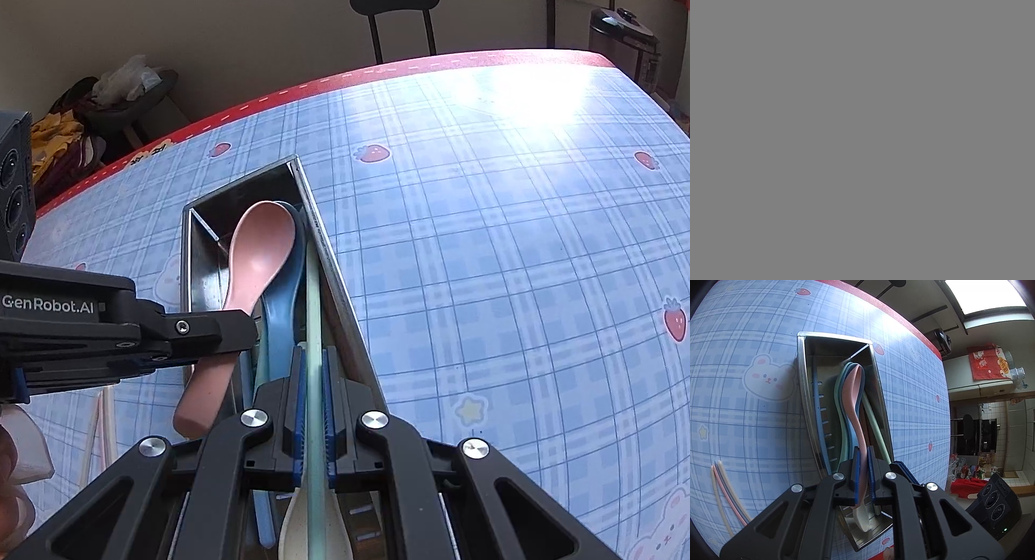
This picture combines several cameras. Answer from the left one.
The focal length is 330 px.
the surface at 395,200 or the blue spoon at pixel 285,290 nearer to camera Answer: That would be the blue spoon at pixel 285,290.
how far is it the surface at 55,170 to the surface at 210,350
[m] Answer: That's roughly 0.837 metres.
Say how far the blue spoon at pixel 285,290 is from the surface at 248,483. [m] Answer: It comes to 0.120 metres.
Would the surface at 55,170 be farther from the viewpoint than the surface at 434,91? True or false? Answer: True.
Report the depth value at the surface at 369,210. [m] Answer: About 0.233 metres from the camera.
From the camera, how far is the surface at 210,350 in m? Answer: Depth: 0.121 metres.
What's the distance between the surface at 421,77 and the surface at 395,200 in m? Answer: That's roughly 0.197 metres.
